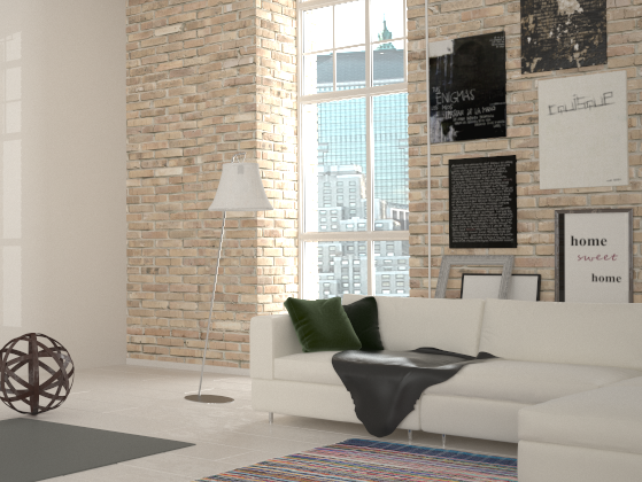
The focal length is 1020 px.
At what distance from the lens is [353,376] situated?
242 inches

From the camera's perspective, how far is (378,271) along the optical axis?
30.4 ft

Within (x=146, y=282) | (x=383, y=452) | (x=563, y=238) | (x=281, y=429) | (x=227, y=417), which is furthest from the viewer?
(x=146, y=282)

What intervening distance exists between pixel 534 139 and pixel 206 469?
3.95 metres

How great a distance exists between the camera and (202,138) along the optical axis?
9430mm

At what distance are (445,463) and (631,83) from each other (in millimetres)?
3350

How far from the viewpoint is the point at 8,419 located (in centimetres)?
631

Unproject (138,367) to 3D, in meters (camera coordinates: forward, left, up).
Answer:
(9.56, 1.70, -1.20)

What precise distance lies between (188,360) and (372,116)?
2769 mm

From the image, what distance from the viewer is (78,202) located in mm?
9355

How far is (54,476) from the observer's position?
4.73 meters

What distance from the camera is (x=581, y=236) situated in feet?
25.2

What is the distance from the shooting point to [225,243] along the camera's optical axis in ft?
30.5

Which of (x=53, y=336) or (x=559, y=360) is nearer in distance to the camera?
(x=559, y=360)

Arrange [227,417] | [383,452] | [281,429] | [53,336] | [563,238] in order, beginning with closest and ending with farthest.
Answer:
[383,452]
[281,429]
[227,417]
[563,238]
[53,336]

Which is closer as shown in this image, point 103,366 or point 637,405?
point 637,405

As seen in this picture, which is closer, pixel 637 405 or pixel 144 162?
pixel 637 405

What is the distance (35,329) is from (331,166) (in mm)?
3066

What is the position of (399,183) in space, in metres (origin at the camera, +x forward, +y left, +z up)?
(9.18, -0.65, 0.50)

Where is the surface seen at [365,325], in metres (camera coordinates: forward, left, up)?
(6.87, -0.28, -0.55)

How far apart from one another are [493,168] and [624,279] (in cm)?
120

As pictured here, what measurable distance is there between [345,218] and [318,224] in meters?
0.28

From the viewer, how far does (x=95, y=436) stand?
5.80m
